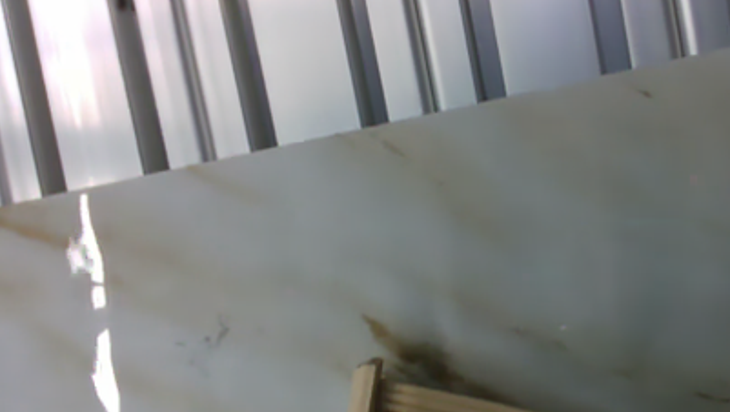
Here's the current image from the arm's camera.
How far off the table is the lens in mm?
266 millimeters.

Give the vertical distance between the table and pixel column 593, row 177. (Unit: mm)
0 millimeters.

